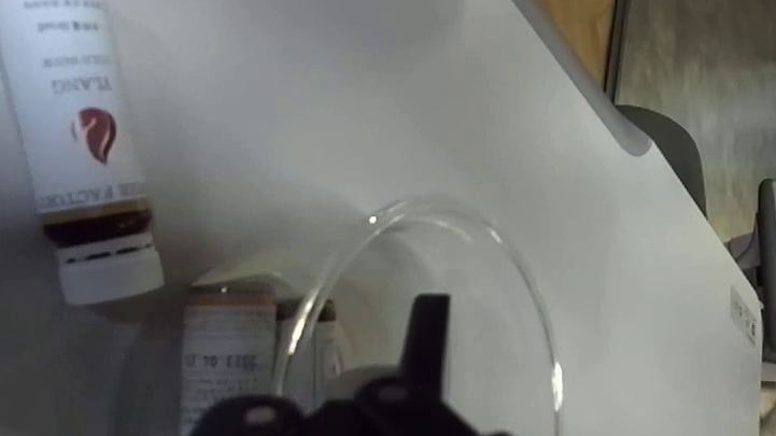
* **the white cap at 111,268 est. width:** 1.4 centimeters
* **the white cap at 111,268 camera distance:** 18.5 centimeters
